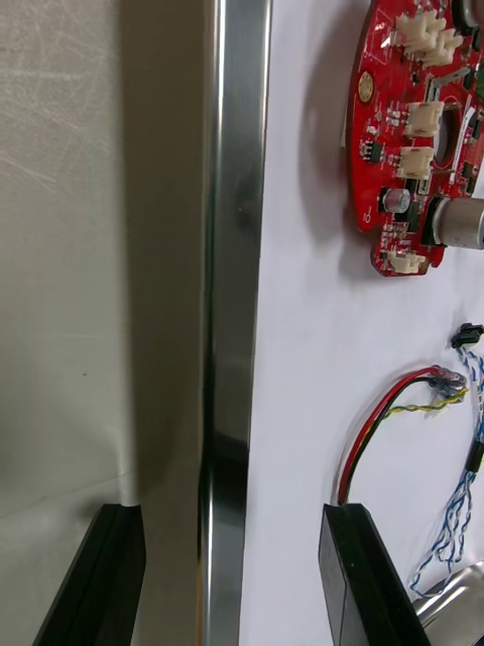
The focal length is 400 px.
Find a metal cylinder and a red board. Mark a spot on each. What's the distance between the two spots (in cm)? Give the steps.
Metal cylinder: pixel (463, 220), depth ≈ 13.2 cm
Red board: pixel (395, 79), depth ≈ 11.5 cm
Difference in the image plane ≈ 4.7 cm
Depth difference = 13.2 − 11.5 = 1.7 cm
Straight-line distance = √(difference in the image plane² + depth difference²) = √(4.7² + 1.7²) = 5.0 cm
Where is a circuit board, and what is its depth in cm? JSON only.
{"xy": [424, 128], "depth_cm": 12.1}
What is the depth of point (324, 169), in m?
0.117
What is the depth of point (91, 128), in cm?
8.0
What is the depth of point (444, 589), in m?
0.288
